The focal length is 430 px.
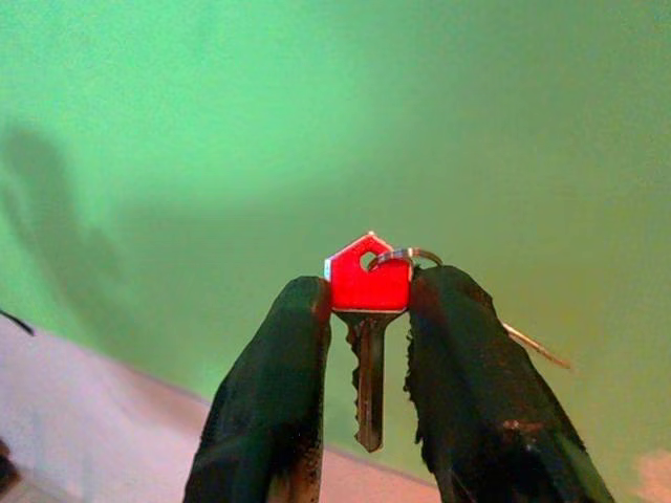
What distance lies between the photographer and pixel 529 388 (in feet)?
0.207

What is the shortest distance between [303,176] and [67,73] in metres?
0.117

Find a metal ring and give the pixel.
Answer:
(406, 256)

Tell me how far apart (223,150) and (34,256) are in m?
0.213

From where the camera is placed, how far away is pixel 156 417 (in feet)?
1.146

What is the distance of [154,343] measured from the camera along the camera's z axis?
274 mm

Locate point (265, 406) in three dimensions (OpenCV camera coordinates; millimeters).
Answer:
(-10, 23, 62)

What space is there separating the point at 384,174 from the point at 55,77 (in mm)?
155

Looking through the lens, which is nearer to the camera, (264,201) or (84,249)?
(264,201)

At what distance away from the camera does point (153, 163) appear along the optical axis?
0.183 meters

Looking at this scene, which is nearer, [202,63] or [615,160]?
[615,160]

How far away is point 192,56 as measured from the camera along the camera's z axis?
146 millimetres

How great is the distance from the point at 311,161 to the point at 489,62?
0.209 ft

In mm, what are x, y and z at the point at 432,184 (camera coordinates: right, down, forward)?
(29, -19, 129)

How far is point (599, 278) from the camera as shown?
119 mm

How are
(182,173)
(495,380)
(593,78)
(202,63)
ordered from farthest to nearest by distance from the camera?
(182,173) > (202,63) > (593,78) > (495,380)

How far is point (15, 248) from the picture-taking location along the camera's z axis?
29.8cm

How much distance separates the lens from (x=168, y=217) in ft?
0.650
